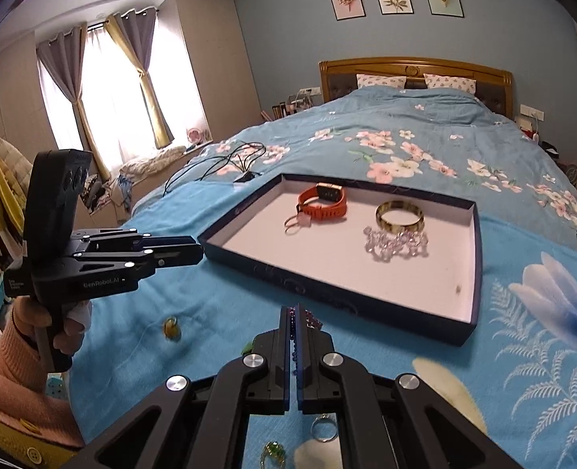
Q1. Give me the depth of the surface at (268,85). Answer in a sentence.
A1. I'd say 254cm.

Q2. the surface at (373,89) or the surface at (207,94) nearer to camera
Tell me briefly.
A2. Should be the surface at (373,89).

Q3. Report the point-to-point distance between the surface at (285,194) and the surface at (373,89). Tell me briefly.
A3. Straight line: 181cm.

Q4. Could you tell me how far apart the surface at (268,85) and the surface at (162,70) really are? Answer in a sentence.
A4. It's about 125cm.

